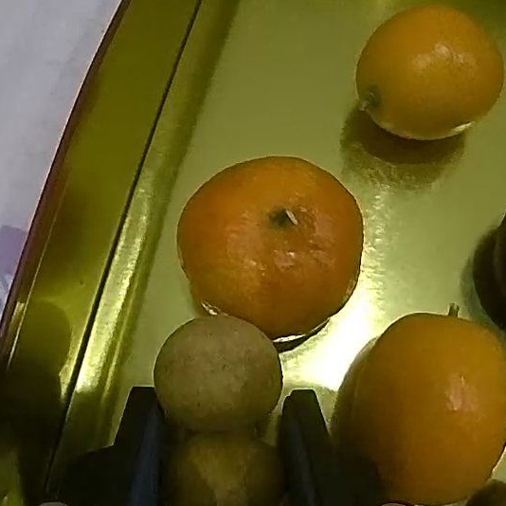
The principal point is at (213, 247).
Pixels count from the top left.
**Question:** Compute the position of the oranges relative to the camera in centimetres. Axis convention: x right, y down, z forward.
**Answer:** (1.0, -0.2, 11.4)

